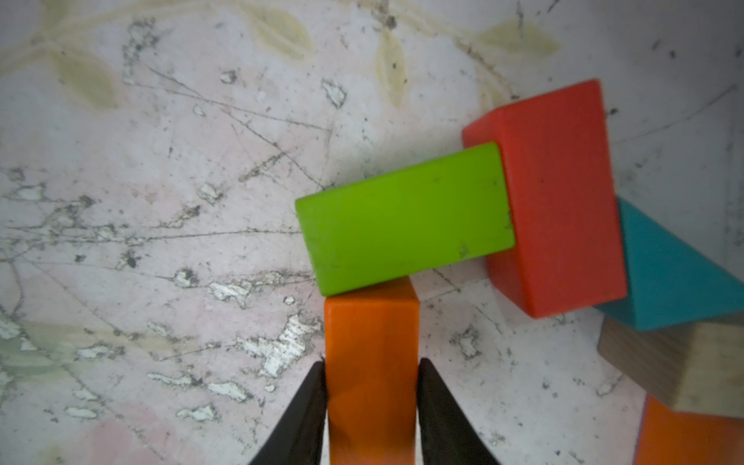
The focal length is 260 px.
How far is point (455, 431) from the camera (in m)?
0.063
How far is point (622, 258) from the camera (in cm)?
7.6
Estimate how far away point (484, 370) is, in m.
0.114
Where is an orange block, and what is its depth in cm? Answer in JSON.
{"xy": [371, 329], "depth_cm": 8.1}
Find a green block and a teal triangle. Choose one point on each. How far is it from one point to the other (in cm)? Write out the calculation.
Green block: at (402, 217), depth ≈ 7.6 cm
Teal triangle: at (676, 277), depth ≈ 7.6 cm
Gap in the image plane ≈ 8.2 cm
Depth gap = 7.6 - 7.6 = 0.0 cm
Distance = √(gap in the image plane² + depth gap²) = √(8.2² + 0.0²) = 8.2 cm
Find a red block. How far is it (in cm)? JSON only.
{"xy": [559, 193], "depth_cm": 7.3}
